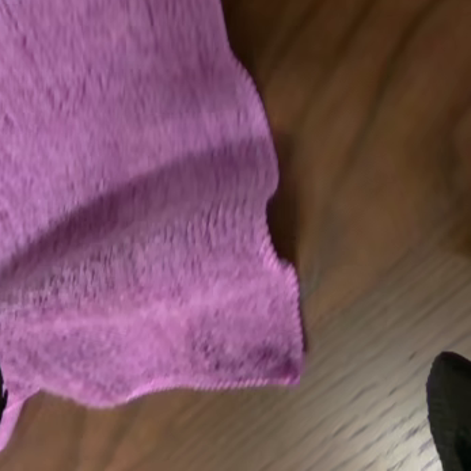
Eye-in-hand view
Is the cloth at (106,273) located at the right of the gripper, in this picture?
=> no
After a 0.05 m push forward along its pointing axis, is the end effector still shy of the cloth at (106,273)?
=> yes
